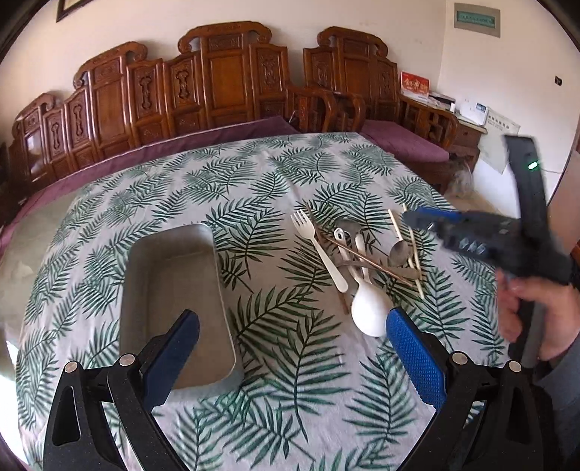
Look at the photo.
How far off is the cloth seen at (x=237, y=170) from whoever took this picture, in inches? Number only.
20.2
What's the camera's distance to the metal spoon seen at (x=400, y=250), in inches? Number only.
12.8
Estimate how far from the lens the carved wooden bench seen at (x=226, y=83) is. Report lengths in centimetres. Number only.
103.8
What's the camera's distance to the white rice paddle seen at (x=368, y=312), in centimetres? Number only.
23.3
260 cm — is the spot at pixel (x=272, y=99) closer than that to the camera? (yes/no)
yes
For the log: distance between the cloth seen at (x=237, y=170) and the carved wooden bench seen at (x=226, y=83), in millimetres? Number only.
892
